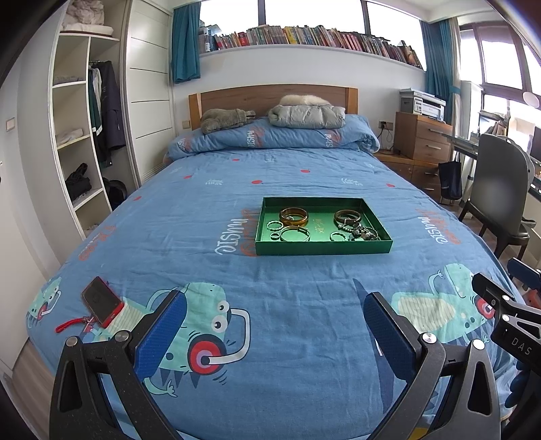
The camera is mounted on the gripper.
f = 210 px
- distance camera the red-cased phone seen at (102, 301)
In centimetres, please. Tell me briefly.
- It's roughly 31.6 centimetres from the lens.
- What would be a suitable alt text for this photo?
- A tray of bangles on a bed, seen from a robot gripper.
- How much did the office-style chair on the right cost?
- The photo can't tell us its price.
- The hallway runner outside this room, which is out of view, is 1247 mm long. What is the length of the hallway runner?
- The hallway runner is 1247 mm long.
- From the camera, how far is the surface at (359, 177)? In centimetres, please. Tell me briefly.
- Approximately 86.9 centimetres.
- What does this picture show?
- It shows a bedroom with a large bed under a blue patterned cover, a green tray of bangles resting on it, and black robotic grippers reaching in from the edges.
- Is the wooden headboard seen at (237, 98) nearer to the point the photo was taken from than the blue quilted bedspread seen at (304, 372)? Yes or no?
- no
- Relative to the camera, is the surface at (300, 305) farther off than the point seen at (306, 116)? Yes or no?
- no
